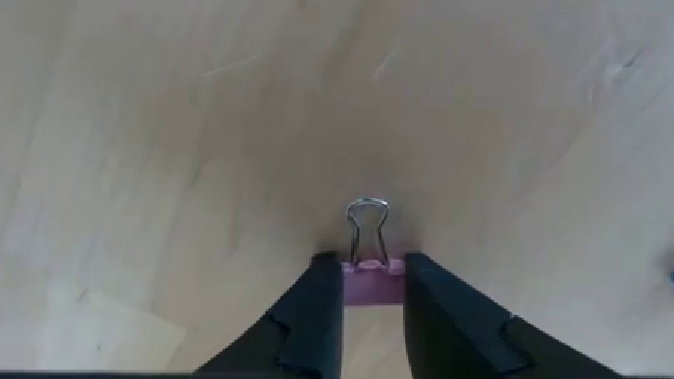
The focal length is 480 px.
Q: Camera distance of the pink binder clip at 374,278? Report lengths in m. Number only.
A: 0.10
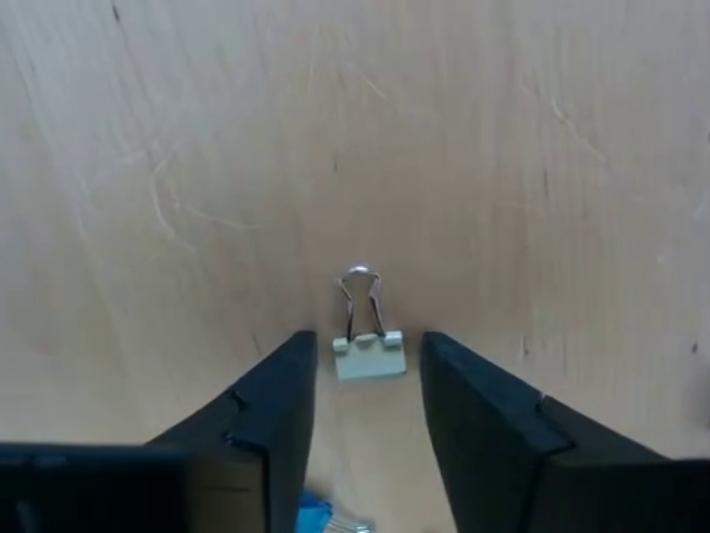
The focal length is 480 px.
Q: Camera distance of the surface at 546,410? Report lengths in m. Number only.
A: 0.07
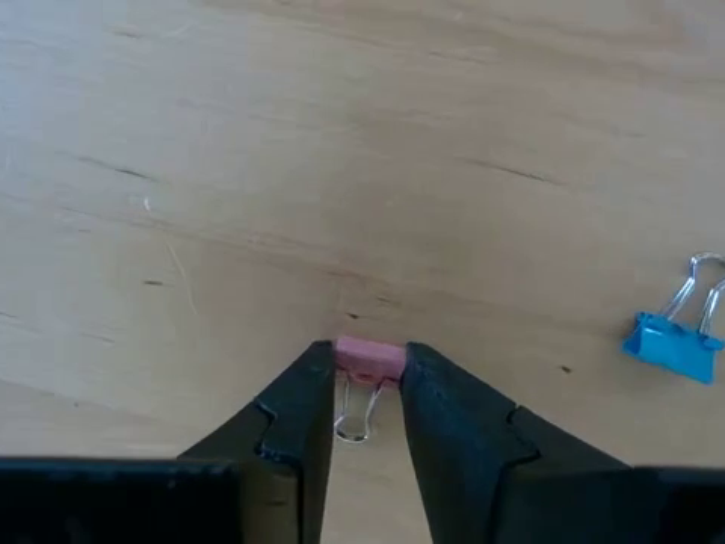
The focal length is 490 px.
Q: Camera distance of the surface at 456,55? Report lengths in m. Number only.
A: 0.10
